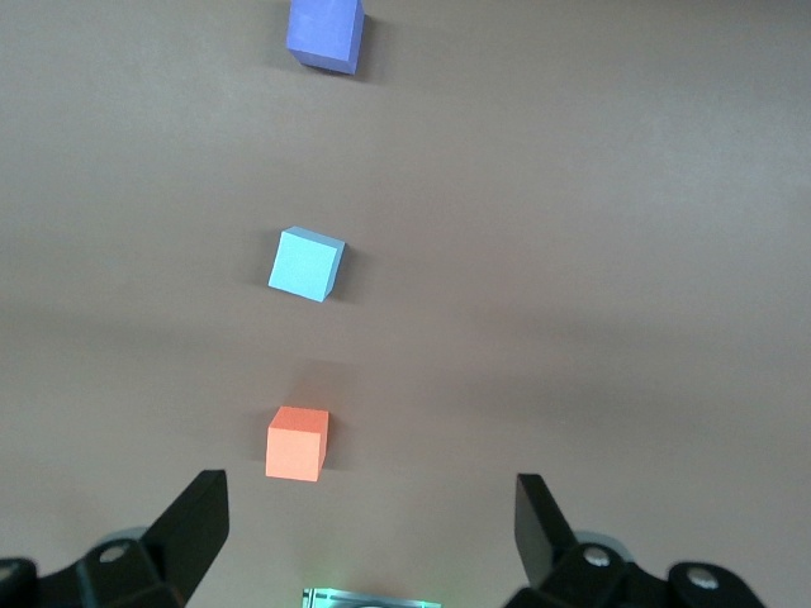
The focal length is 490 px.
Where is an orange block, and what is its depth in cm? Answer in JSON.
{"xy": [297, 431], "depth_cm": 55.7}
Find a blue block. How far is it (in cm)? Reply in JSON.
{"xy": [308, 256], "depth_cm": 50.2}
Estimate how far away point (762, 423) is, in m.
0.615
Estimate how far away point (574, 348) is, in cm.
59.1
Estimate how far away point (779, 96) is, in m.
0.521
